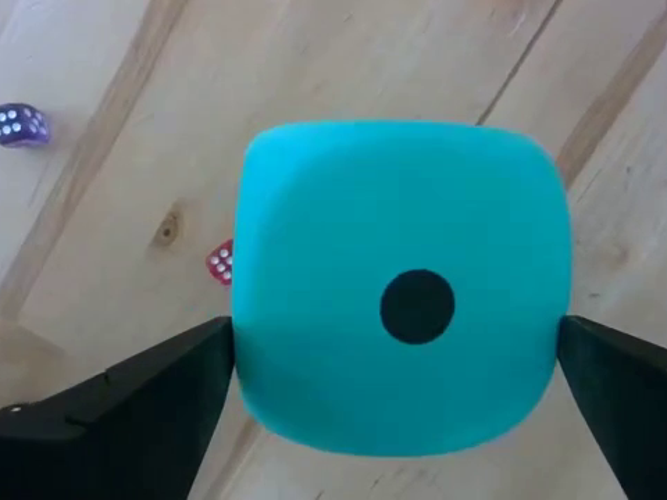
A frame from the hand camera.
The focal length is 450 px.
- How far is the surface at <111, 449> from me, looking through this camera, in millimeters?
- 64 mm or so.
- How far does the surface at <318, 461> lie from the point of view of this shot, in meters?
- 0.193 m, roughly.
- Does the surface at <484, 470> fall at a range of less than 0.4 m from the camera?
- yes
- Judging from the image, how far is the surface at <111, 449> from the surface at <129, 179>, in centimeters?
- Just about 14.0 cm.
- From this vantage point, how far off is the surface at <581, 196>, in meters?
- It's 0.175 m away.
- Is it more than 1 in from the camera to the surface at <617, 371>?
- yes
